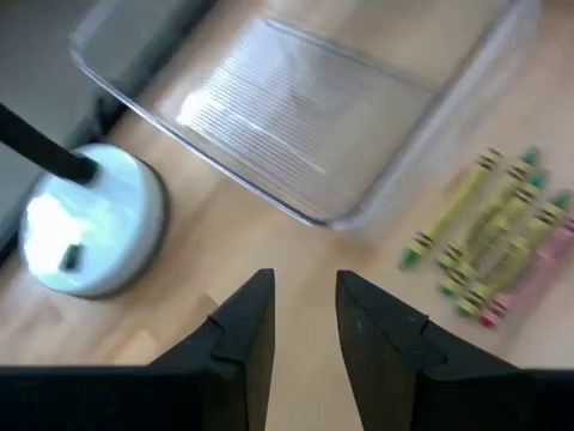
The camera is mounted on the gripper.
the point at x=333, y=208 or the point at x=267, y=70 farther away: point at x=267, y=70
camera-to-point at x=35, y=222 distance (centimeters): 31.2
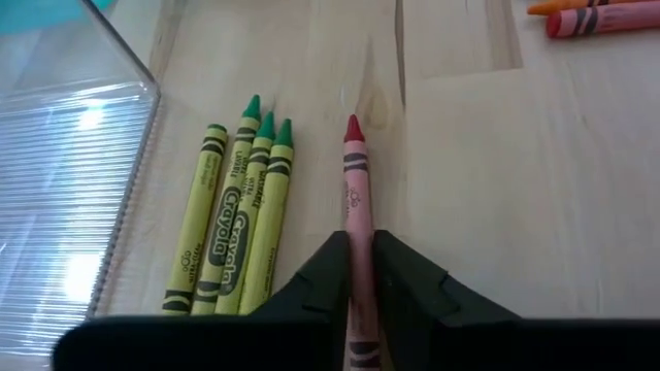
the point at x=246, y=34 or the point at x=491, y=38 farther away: point at x=246, y=34
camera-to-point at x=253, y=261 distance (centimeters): 11.3
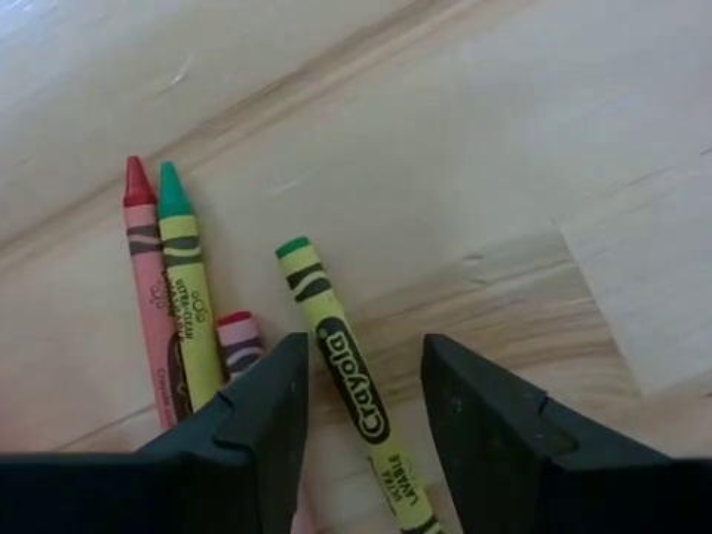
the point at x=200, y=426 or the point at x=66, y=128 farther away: point at x=66, y=128
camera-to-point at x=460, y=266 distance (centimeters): 11.0
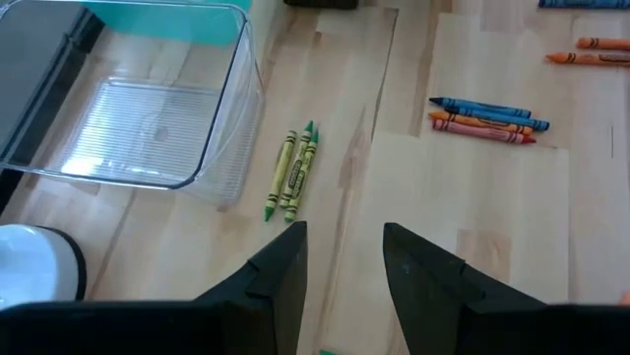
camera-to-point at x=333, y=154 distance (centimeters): 31.0
